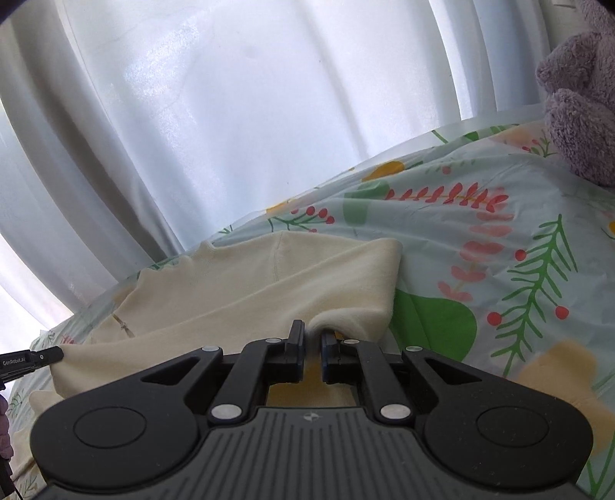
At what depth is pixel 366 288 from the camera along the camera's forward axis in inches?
6.80

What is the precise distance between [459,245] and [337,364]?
0.550 feet

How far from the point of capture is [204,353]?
3.30 inches

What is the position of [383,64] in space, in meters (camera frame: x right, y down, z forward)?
(0.103, -0.276, 0.328)

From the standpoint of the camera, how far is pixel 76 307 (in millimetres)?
468

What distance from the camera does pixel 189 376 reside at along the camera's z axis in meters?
0.069

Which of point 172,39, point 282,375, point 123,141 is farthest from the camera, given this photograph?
point 123,141

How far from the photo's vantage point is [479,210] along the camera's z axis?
216 millimetres

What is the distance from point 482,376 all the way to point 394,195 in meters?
0.253

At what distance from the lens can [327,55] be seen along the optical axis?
0.318 meters

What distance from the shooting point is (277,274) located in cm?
26.9

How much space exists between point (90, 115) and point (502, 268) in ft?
1.755

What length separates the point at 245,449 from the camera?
1.75 inches

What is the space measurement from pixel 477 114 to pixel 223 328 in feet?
1.599

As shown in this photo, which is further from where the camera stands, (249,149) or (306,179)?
(306,179)

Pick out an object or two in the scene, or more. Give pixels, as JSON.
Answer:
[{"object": "purple plush toy", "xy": [580, 96]}]

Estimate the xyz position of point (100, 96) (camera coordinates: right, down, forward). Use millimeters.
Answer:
(-308, -240, 285)
